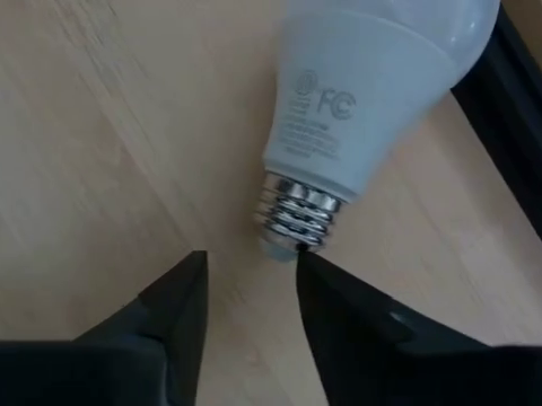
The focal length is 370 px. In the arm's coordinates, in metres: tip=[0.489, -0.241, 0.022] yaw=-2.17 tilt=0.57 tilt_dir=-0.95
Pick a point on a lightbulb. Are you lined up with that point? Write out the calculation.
Lightbulb: at (363, 78)
Where the gripper would land: (238, 267)
Offset right in the image ≈ 0.020 m
Offset up in the image ≈ 0.047 m
Image right, in the arm's axes = (cos(yaw), sin(yaw)) = (cos(-2.17), sin(-2.17)) = (-0.564, -0.826)
Image up, in the arm's axes = (-sin(yaw), cos(yaw)) = (0.826, -0.564)
Move = offset right * image right + offset up * image up = 0.020 * (-0.564, -0.826) + 0.047 * (0.826, -0.564) = (0.028, -0.043) m
Target = tip + move = (0.489, -0.241) + (0.028, -0.043) = (0.517, -0.284) m
Length of the move = sqrt(0.028^2 + (-0.043)^2) = 0.051 m
Lined up (within 0.02 m)? 0.051 >= 0.02, so no
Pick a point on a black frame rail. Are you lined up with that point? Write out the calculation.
Black frame rail: at (531, 102)
Where the gripper would land: (238, 267)
Offset right in the image ≈ 0.117 m
Offset up in the image ≈ 0.065 m
Image right, in the arm's axes = (cos(yaw), sin(yaw)) = (cos(-2.17), sin(-2.17)) = (-0.564, -0.826)
Image up, in the arm's axes = (-sin(yaw), cos(yaw)) = (0.826, -0.564)
Move = offset right * image right + offset up * image up = 0.117 * (-0.564, -0.826) + 0.065 * (0.826, -0.564) = (-0.012, -0.133) m
Target = tip + move = (0.489, -0.241) + (-0.012, -0.133) = (0.477, -0.374) m
Length of the move = sqrt((-0.012)^2 + (-0.133)^2) = 0.134 m
Lined up (within 0.02 m)? 0.134 >= 0.02, so no
